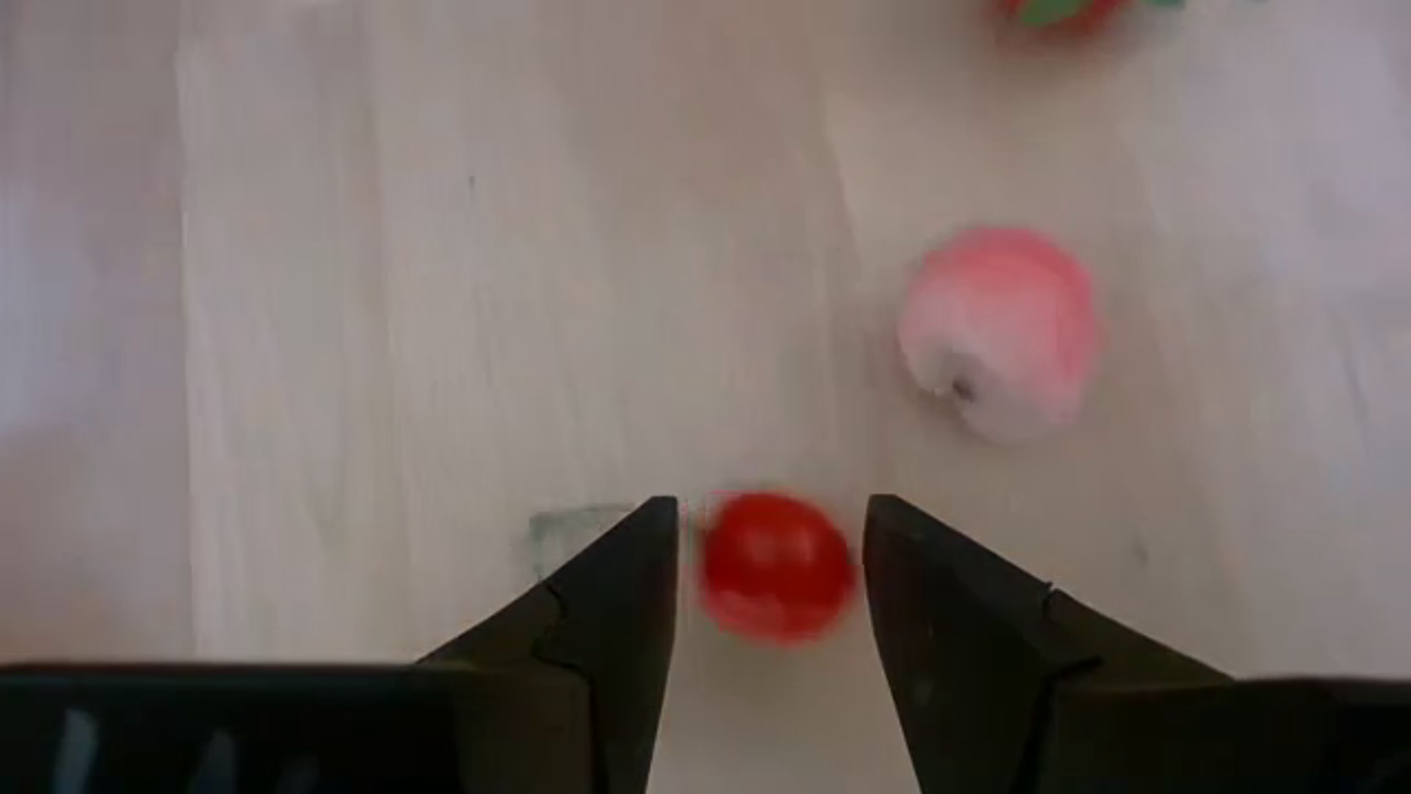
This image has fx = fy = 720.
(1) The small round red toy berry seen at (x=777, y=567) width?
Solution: 0.024 m
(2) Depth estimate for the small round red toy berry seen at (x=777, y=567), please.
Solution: 0.105 m
